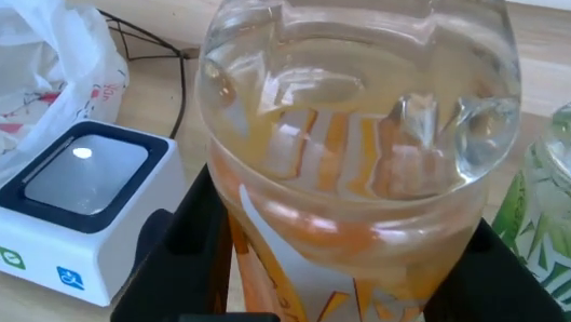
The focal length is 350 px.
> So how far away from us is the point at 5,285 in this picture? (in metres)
0.255 m
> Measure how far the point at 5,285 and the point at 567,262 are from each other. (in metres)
0.335 m
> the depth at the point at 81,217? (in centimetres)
22.9 cm
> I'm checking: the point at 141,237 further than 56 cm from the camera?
nope
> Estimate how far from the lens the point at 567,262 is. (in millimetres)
135 mm
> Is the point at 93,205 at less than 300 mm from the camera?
yep
